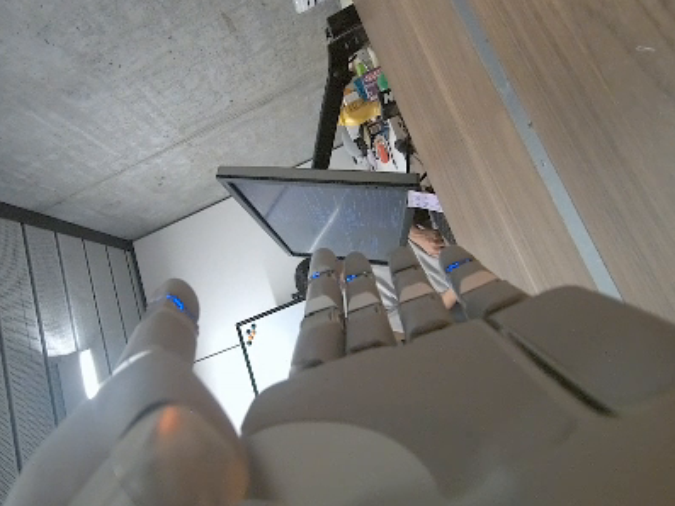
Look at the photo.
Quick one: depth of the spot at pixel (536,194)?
300 mm

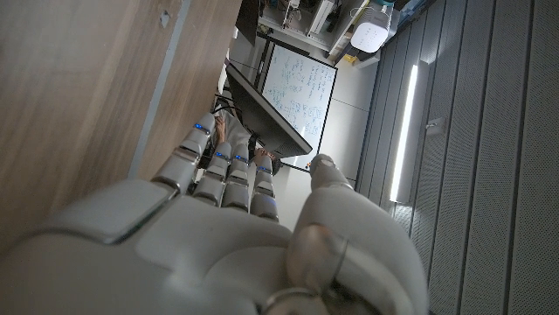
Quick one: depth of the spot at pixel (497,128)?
1177 mm

